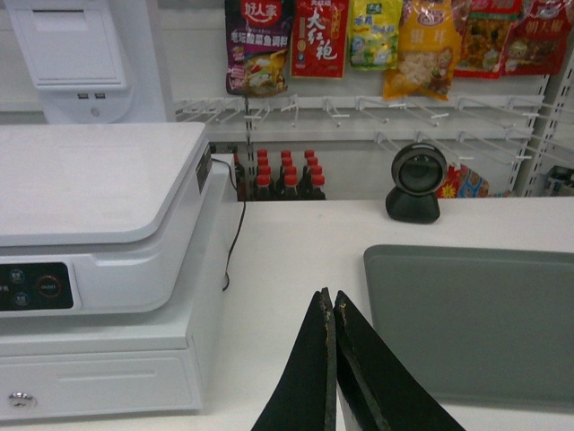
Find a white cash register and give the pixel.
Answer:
[90,269]

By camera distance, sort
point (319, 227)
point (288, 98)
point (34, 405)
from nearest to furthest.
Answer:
point (34, 405), point (319, 227), point (288, 98)

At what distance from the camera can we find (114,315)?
29.0cm

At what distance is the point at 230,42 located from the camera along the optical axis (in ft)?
3.033

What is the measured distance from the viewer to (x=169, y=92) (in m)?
0.584

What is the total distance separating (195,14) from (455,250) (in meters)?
0.848

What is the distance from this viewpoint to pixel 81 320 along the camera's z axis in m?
0.285

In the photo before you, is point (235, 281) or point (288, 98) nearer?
point (235, 281)

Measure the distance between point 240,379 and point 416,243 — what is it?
0.356 meters

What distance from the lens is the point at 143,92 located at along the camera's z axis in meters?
0.536

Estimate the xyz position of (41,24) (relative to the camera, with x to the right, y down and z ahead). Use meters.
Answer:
(-0.322, -0.251, 0.457)

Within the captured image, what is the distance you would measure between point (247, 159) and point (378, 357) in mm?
1070

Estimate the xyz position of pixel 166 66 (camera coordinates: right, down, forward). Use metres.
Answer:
(-0.205, -0.247, 0.570)

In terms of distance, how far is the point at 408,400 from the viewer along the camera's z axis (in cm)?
6.4

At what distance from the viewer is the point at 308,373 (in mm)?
70

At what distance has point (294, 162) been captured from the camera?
1.059 m

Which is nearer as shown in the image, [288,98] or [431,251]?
[431,251]

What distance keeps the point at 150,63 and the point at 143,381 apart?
0.432 m
